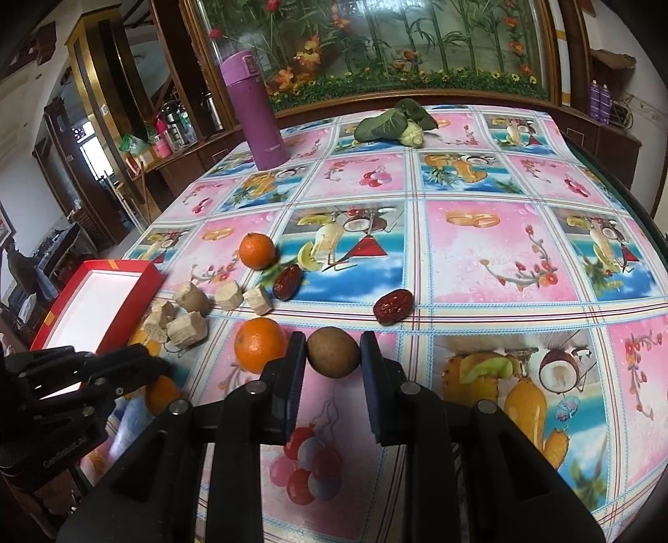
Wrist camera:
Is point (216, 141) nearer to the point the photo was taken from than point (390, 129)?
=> no
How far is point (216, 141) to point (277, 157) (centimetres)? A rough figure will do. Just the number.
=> 117
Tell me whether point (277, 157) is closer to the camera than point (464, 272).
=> no
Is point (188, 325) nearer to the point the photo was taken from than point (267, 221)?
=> yes
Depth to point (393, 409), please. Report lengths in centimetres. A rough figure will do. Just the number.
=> 7
